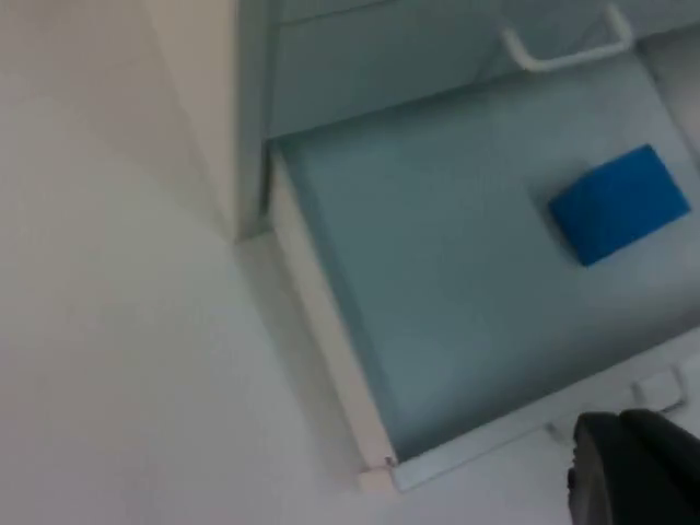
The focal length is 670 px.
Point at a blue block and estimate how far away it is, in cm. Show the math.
Location: (619, 202)
Endpoints: (597, 168), (636, 240)
Size in the image = sqrt((636 - 597)^2 + (240 - 168)^2) = 82 px
Actual size ≈ 5.1 cm
Distance = focal length * actual size / size in the image = 670 * 5.1 / 82 = 41.7 cm
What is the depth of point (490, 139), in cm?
47.7
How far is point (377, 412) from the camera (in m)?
0.387
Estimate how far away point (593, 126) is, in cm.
50.2
